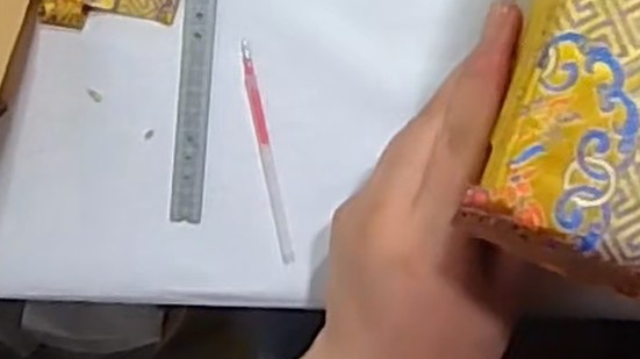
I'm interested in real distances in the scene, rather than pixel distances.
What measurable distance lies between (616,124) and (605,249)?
3.3 cm

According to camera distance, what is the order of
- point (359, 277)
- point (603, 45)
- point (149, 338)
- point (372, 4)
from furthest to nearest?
point (149, 338) → point (372, 4) → point (359, 277) → point (603, 45)

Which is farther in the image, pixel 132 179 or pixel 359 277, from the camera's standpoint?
pixel 132 179

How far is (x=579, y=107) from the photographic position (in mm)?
249

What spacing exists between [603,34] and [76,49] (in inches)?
11.18

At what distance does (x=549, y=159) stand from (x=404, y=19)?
0.20 m

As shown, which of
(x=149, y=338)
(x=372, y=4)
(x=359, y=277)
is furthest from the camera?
(x=149, y=338)

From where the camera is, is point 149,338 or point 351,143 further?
point 149,338

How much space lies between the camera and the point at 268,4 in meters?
0.44

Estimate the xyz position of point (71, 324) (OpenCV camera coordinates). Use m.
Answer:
(-0.258, 0.150, 0.942)

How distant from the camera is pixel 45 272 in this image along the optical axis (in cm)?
45.8

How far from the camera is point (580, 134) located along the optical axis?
0.25 metres

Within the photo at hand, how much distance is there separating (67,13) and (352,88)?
145 mm

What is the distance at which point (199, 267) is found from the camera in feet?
1.48

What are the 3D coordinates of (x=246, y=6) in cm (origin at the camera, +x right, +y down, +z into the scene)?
(-3.5, -8.4, 44.0)

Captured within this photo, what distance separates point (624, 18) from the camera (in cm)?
24.7

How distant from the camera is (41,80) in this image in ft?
1.50

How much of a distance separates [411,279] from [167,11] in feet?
0.64

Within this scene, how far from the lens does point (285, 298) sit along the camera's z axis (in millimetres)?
448

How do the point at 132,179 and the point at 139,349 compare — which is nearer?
the point at 132,179

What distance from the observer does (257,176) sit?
445 millimetres

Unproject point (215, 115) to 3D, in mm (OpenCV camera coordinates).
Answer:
(-51, -31, 445)
